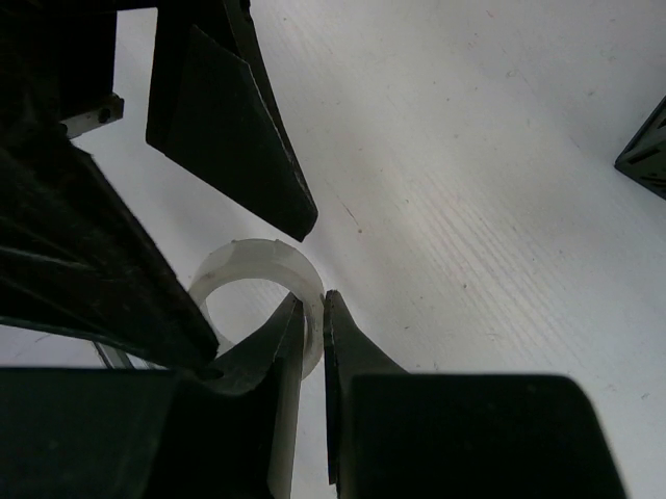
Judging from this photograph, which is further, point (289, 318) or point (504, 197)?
point (504, 197)

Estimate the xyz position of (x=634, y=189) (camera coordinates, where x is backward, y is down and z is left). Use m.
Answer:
(-0.231, -0.038, -0.173)

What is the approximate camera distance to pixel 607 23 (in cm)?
23.6

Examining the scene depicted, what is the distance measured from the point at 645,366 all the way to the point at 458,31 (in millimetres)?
226

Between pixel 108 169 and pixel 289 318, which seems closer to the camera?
pixel 289 318

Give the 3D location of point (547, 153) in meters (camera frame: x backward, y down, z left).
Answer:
(-0.240, -0.061, -0.127)

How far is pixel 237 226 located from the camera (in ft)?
0.903

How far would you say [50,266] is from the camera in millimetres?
94

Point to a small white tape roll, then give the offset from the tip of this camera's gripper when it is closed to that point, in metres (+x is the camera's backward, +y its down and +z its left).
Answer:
(250,255), offset (0.012, -0.017, 0.022)

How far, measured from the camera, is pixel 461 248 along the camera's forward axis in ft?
0.813

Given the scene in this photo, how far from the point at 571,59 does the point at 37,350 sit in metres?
0.412

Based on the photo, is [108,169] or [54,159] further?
[108,169]

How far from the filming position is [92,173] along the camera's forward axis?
0.265 ft

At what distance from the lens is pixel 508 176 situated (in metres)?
0.244

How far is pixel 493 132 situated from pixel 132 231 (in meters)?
0.224

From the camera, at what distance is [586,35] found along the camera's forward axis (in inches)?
9.36

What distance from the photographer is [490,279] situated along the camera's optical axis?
0.244 metres

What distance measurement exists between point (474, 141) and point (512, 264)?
0.078 metres
